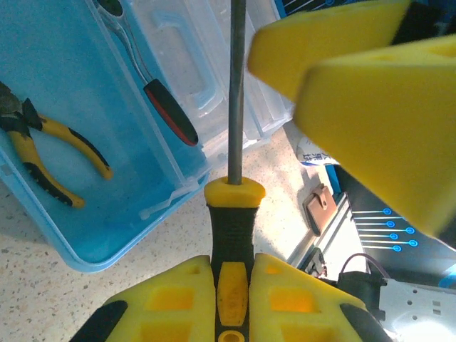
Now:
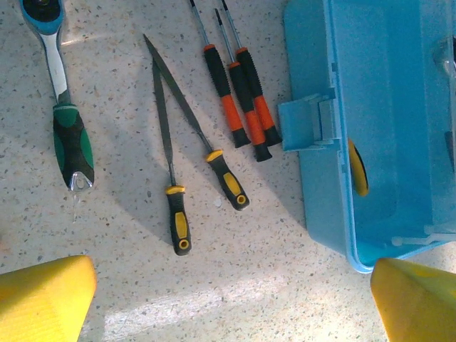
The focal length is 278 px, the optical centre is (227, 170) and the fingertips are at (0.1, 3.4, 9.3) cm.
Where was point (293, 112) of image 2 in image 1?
out of view
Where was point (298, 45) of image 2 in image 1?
out of view
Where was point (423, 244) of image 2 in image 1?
[168, 206]
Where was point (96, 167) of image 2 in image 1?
out of view
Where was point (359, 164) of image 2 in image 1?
[86, 147]
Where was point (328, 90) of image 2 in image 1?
out of view
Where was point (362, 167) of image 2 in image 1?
[91, 149]
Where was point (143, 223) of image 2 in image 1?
out of view
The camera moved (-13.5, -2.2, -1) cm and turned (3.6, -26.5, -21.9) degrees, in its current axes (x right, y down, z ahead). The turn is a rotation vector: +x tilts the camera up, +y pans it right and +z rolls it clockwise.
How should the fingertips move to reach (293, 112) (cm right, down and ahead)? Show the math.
Same point in image 1: out of view, so can't triangulate
Depth ≈ 26.1 cm
Right of the camera = (x − centre x) × depth ÷ focal length = (293 − 227) × 26.1 ÷ 278 = 6.2 cm
Down from the camera = (y − centre y) × depth ÷ focal length = (112 − 170) × 26.1 ÷ 278 = -5.4 cm
From the fingertips = (right, down, depth) − fingertips = (6.2, -5.4, 26.1) − (0.1, 3.4, 9.3) = (6.1, -8.8, 16.8) cm
Would the fingertips close on that exact spot? no
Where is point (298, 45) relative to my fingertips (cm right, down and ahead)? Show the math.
Same point in image 1: out of view, so can't triangulate
Depth ≈ 25.6 cm
Right of the camera = (x − centre x) × depth ÷ focal length = (298 − 227) × 25.6 ÷ 278 = 6.5 cm
Down from the camera = (y − centre y) × depth ÷ focal length = (45 − 170) × 25.6 ÷ 278 = -11.5 cm
From the fingertips = (right, down, depth) − fingertips = (6.5, -11.5, 25.6) − (0.1, 3.4, 9.3) = (6.4, -14.9, 16.3) cm
Would the fingertips close on that exact spot? no
